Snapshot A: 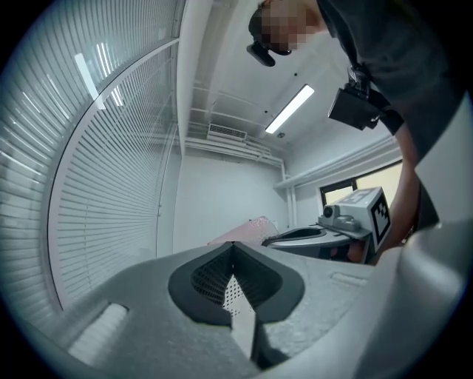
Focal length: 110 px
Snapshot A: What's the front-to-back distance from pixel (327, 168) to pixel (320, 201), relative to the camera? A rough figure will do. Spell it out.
Two feet.
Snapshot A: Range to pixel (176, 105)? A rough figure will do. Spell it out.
Four feet.
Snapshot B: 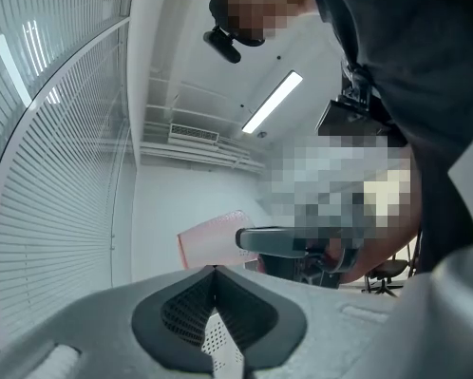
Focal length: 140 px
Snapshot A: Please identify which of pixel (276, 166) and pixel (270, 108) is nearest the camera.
Pixel (270, 108).
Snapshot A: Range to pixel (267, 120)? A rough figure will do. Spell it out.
Eight feet.
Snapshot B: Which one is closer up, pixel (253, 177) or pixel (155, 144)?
Pixel (155, 144).
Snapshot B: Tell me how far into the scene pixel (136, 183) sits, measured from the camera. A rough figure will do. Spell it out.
Seven feet.
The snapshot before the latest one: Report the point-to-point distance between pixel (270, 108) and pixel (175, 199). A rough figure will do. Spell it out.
Nine feet.
